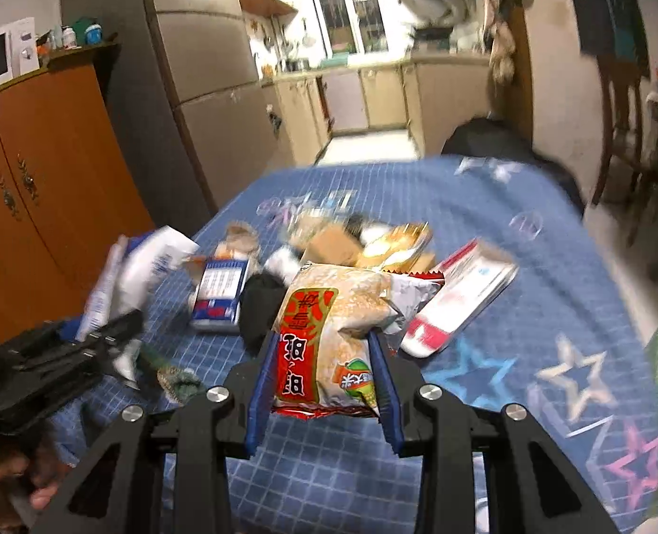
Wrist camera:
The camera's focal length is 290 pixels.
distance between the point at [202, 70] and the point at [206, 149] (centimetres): 29.4
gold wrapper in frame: yes
